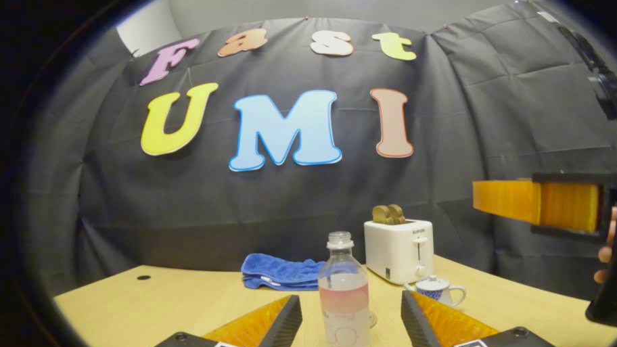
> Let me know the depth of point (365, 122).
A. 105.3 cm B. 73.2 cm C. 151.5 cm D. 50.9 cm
B
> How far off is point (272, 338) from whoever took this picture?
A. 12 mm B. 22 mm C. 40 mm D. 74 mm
D
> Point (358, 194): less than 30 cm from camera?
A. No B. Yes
A
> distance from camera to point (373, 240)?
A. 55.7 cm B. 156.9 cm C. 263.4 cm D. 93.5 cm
A
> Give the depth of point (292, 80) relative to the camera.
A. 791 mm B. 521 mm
A
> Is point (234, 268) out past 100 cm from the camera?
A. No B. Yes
A
